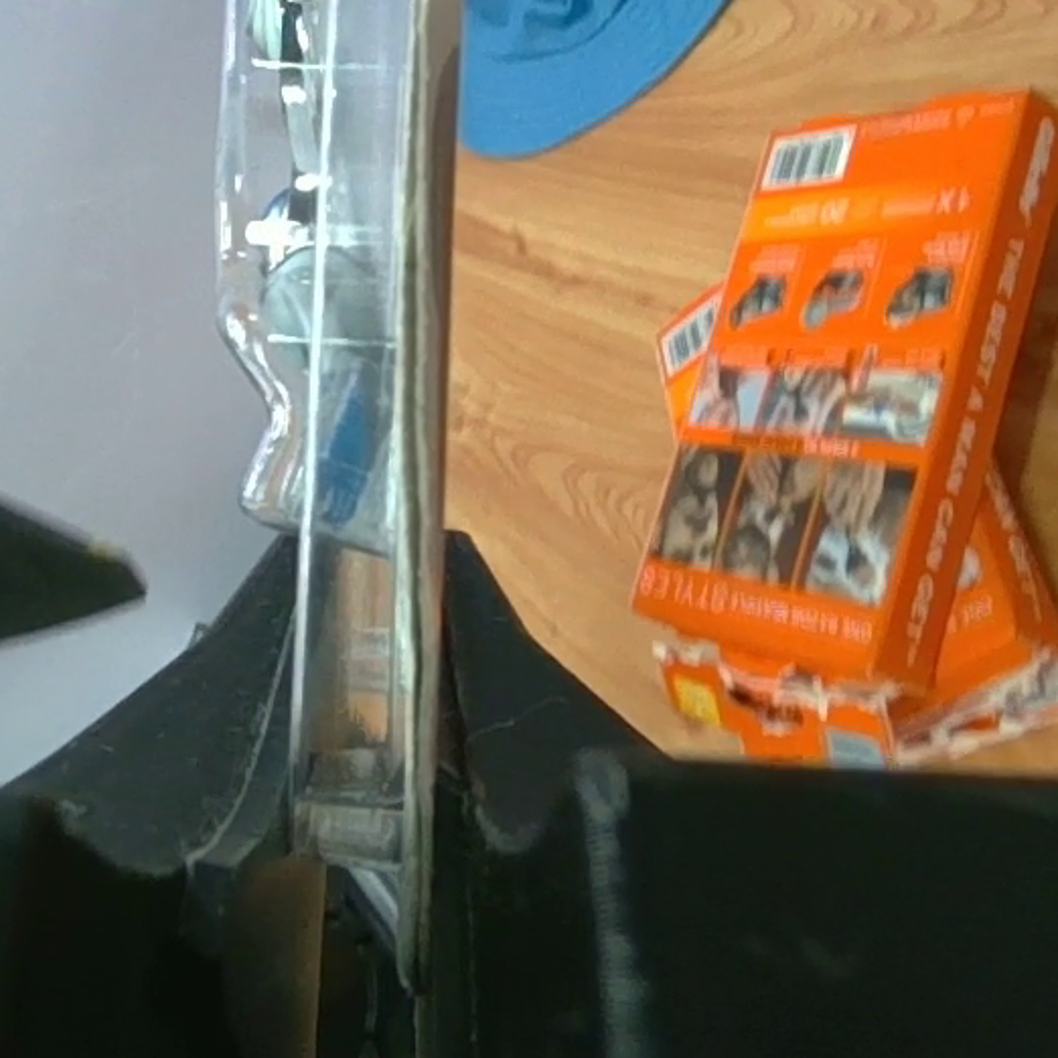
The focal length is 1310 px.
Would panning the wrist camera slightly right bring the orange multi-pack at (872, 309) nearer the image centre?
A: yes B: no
A
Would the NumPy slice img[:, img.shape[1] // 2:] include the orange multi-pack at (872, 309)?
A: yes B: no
A
